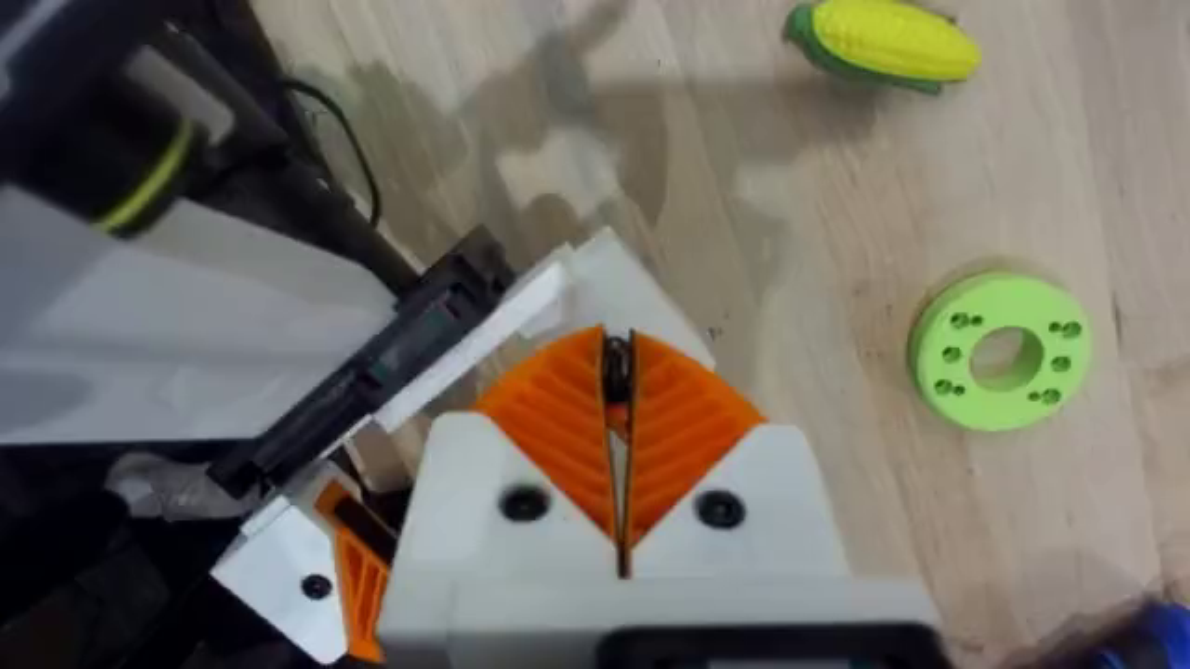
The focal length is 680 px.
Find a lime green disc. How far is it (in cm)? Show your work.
Pixel: (997, 300)
Edges: (910, 351), (1090, 351)
Span in pixels = 1090 − 910 = 180 px
Real span ≈ 9.1 cm
Depth = focal length × real span ÷ span in pixels = 680 × 9.1 ÷ 180 = 34.4 cm
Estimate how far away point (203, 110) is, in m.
0.10
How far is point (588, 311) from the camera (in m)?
0.20
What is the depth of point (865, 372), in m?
0.39
